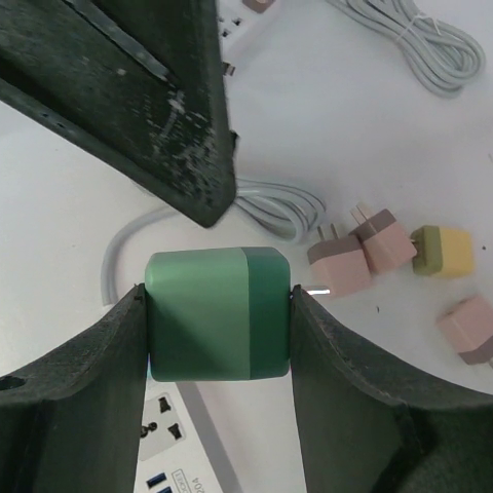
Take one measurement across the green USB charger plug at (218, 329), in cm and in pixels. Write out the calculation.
Physical size ≈ 4.1 cm
Edges: (217, 250), (219, 379)
Size in pixels = √((219 - 217)² + (379 - 250)²) = 129 px
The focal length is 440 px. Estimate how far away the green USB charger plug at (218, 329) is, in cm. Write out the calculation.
Depth = focal length · physical size / size in pixels = 440 · 4.1 / 129 = 14.0 cm
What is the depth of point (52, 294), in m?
0.342
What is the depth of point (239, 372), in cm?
14.0
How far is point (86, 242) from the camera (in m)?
0.359
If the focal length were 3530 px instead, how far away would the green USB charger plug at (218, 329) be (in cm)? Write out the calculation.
Depth = focal length · physical size / size in pixels = 3530 · 4.1 / 129 = 112.2 cm
